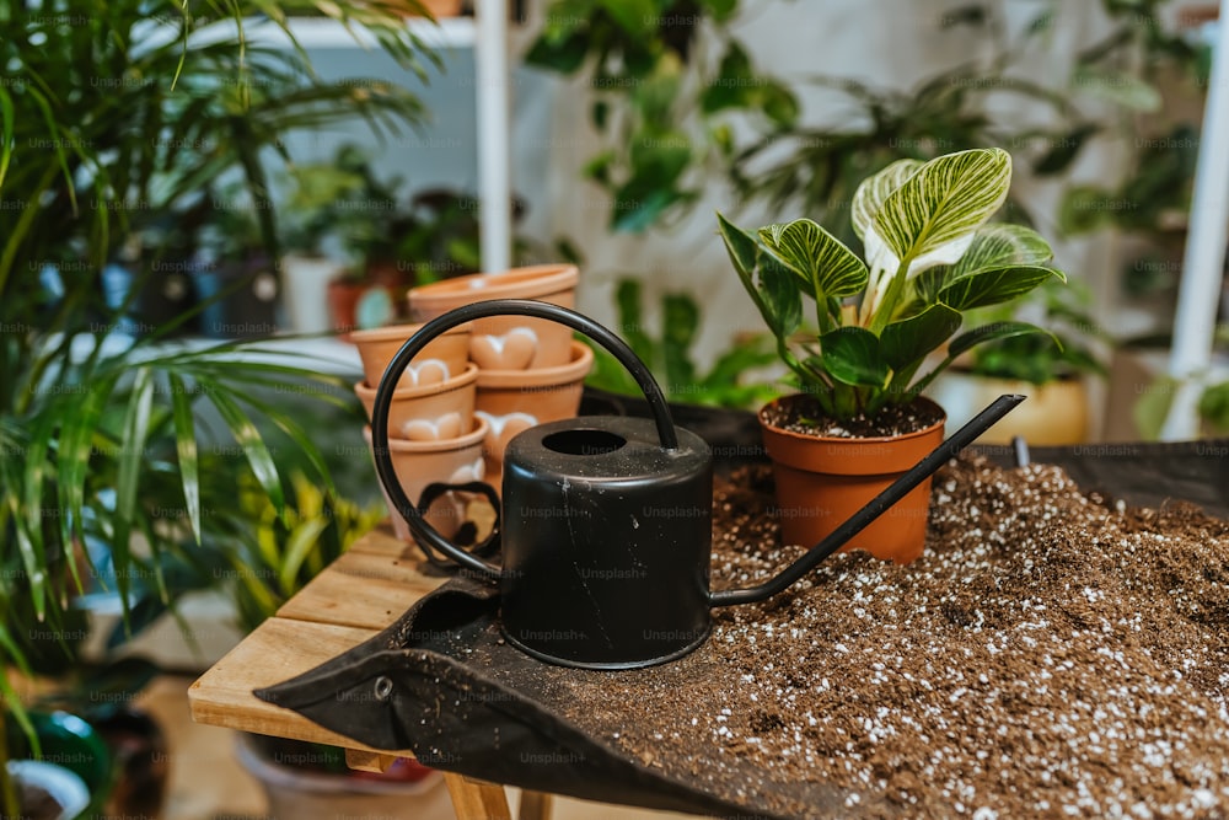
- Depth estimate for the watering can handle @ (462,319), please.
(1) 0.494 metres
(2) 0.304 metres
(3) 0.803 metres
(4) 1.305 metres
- 3
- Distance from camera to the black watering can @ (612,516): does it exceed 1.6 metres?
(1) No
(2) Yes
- 1
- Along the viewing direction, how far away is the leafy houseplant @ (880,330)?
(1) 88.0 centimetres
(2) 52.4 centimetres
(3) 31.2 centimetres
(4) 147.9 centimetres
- 1
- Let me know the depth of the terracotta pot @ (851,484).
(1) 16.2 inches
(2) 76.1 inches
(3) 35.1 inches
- 3
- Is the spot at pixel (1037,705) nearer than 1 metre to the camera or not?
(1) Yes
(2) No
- 1
